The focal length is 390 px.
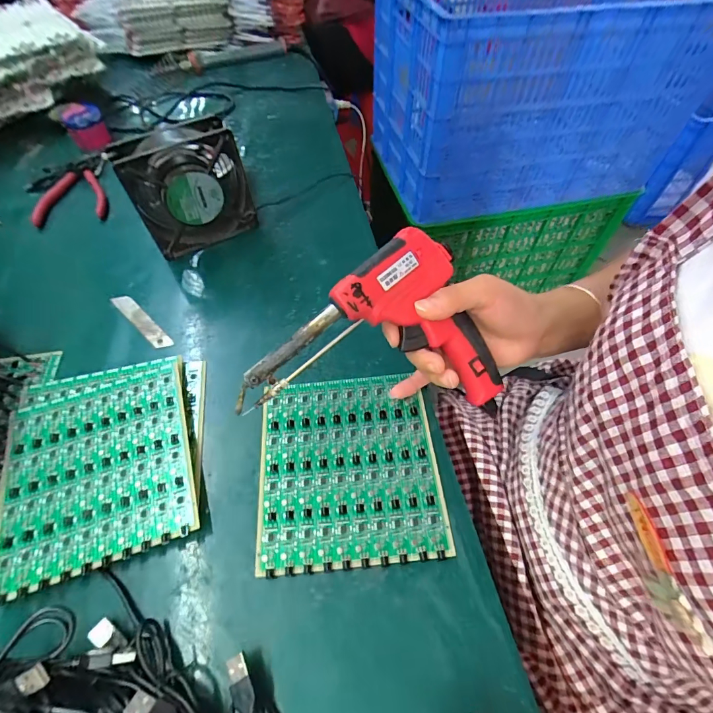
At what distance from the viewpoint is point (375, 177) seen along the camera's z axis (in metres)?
1.126

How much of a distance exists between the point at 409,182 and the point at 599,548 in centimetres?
92.4

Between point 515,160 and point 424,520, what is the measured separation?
0.899 metres

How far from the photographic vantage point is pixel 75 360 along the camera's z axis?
0.381 meters

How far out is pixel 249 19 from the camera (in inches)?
28.57

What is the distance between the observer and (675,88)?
832 mm

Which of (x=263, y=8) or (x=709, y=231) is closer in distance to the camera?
(x=709, y=231)

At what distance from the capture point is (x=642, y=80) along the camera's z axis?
0.803 metres

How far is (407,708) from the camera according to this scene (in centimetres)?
23.5

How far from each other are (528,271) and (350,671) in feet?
4.053

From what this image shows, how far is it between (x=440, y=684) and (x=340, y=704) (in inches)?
2.46

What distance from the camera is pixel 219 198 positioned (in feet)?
1.431

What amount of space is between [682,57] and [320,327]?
1.016m

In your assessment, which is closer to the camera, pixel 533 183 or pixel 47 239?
pixel 47 239

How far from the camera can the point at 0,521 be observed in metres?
0.290

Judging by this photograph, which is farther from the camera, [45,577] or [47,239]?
[47,239]

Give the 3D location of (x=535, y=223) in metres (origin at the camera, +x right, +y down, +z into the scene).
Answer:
(0.499, -0.370, 1.083)

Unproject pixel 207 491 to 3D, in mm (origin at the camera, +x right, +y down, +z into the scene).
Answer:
(-120, 109, 315)

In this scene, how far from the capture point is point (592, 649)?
1.017ft

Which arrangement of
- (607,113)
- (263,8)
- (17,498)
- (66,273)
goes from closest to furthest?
1. (17,498)
2. (66,273)
3. (263,8)
4. (607,113)

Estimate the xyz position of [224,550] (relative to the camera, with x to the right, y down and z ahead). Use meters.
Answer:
(-0.097, 0.144, 0.287)

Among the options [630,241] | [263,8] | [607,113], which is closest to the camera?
[263,8]

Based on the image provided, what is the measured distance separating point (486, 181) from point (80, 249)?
851mm
